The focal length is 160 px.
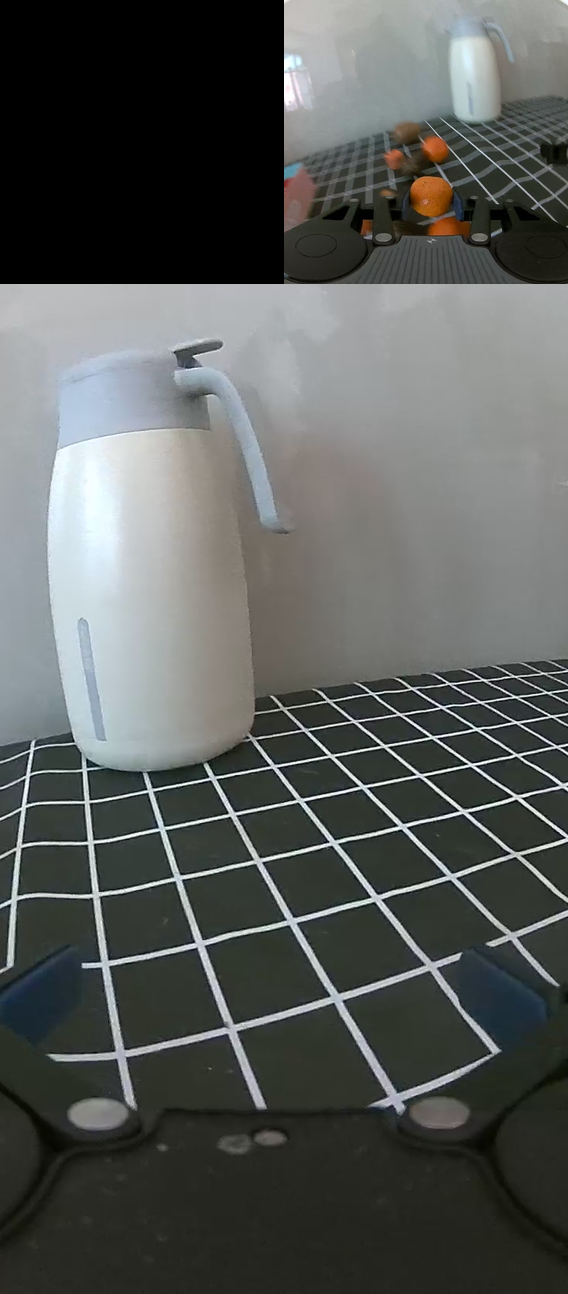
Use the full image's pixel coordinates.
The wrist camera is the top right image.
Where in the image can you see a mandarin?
[431,195]

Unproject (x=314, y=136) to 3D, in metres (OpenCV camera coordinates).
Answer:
(-0.341, -0.021, 0.418)

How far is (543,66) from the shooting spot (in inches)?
19.51

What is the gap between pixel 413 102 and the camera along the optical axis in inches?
17.96

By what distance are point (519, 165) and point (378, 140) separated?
0.320 meters

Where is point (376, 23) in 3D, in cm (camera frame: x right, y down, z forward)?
(-13.6, -32.5, 34.4)

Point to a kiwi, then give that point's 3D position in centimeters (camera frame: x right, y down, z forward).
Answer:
(407, 132), at (-3.8, -1.9, 33.3)

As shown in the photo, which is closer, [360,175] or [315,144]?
[360,175]

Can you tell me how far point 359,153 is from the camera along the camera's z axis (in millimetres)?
354

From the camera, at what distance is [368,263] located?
0.042m

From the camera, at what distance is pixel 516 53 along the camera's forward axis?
45.5 cm

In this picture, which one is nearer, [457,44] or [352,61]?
[457,44]

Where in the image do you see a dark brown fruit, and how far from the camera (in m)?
(413, 165), 0.235 m

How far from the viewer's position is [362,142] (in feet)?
1.330

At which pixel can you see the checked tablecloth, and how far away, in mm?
(508,166), 225 mm

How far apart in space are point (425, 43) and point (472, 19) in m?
0.156

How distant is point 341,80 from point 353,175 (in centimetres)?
27.3

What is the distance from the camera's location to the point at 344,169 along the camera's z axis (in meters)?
0.302

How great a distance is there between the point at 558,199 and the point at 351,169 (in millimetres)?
350

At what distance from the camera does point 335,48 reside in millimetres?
344

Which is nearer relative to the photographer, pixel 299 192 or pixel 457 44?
pixel 299 192

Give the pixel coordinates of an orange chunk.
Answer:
[394, 158]
